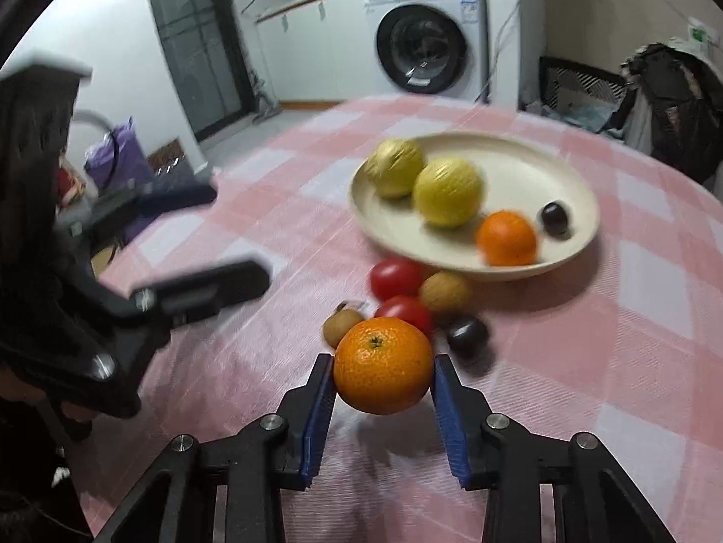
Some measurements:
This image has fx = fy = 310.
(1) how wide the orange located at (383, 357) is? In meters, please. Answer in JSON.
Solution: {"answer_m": 0.037}
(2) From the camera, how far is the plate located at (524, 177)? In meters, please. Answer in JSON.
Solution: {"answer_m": 0.248}
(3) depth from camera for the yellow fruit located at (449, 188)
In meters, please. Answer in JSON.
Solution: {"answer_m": 0.186}
